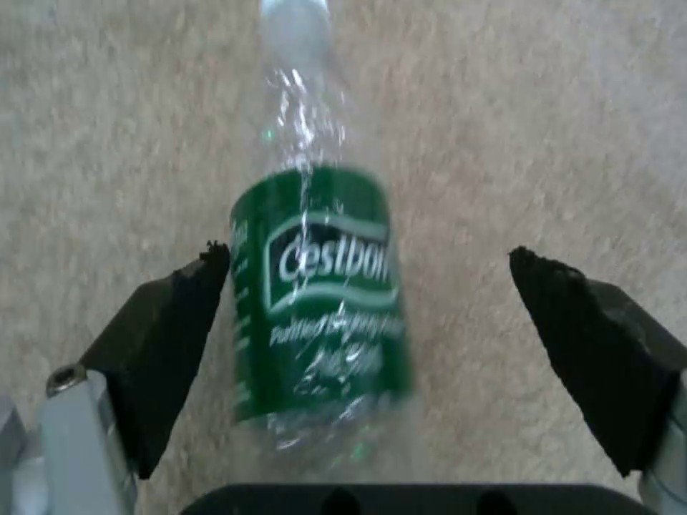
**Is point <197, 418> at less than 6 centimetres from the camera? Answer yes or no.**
No

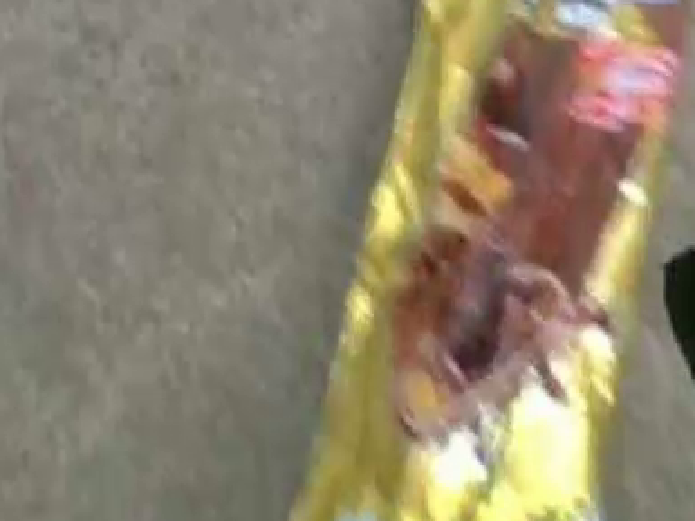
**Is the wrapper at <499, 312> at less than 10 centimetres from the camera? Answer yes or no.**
No

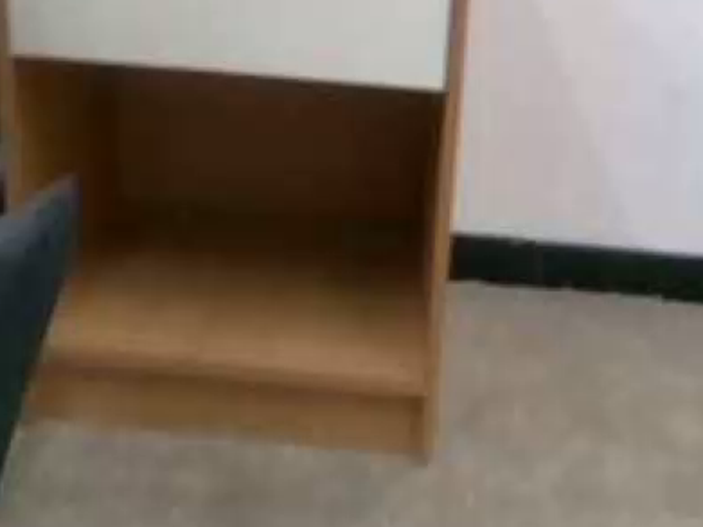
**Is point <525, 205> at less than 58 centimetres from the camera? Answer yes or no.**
No

